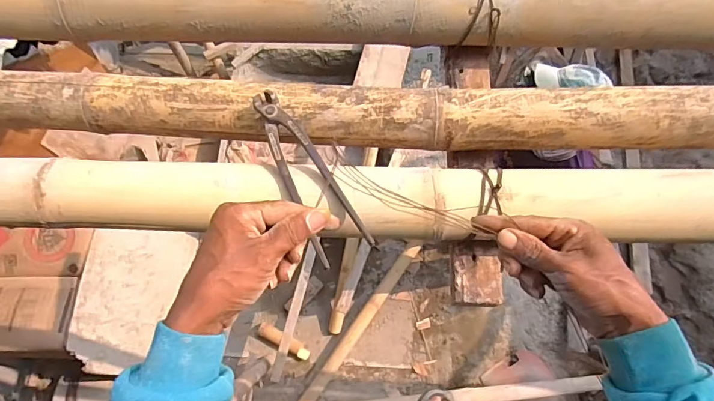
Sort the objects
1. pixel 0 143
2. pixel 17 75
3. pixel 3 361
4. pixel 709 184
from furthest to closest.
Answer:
pixel 3 361 → pixel 0 143 → pixel 17 75 → pixel 709 184

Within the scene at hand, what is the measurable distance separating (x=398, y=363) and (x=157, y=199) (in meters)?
2.280

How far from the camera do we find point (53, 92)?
0.556 metres

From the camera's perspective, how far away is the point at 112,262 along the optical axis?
2.291m

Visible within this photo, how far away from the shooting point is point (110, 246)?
2282 millimetres

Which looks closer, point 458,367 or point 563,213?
point 563,213

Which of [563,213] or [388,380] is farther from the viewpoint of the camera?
[388,380]

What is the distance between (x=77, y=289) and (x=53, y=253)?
0.203 m

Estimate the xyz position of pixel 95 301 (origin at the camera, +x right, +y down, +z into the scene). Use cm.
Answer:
(-128.7, 49.8, 221.4)

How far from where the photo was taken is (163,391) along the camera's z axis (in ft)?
0.989

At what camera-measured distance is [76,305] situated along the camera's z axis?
2.160 meters

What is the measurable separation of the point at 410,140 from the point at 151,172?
0.304 meters

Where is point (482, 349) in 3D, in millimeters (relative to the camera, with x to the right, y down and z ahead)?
(696, 826, 2500)

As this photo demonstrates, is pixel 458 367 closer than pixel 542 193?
No

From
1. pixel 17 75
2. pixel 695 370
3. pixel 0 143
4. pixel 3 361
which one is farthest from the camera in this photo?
pixel 3 361

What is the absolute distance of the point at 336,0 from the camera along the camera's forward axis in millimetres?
565

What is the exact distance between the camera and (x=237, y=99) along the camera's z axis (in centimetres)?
54.4

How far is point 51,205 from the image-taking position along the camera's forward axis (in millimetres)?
510

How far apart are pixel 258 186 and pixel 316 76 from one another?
2.457 m

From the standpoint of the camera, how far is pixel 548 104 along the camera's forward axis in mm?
515

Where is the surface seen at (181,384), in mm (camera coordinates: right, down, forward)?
(-120, 126, 307)

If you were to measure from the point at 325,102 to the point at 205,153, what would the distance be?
2.437 meters

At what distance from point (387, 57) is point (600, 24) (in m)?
2.158
